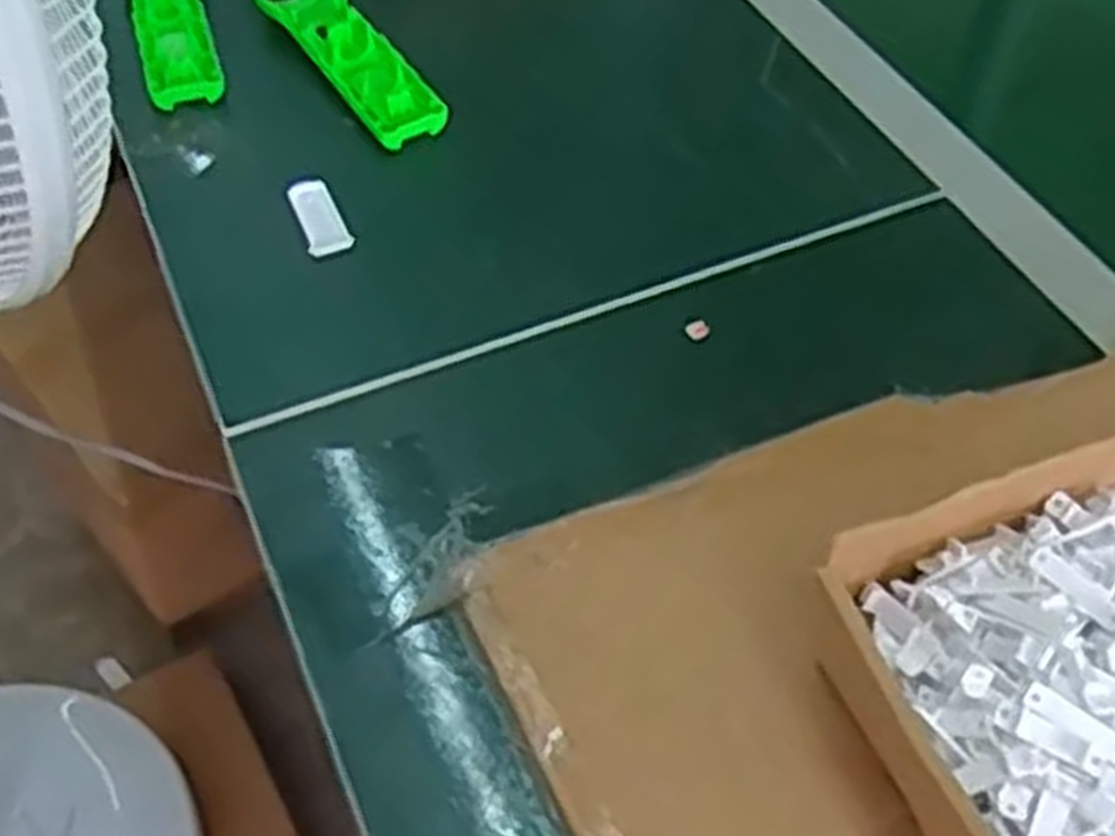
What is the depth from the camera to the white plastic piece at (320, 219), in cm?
64.1
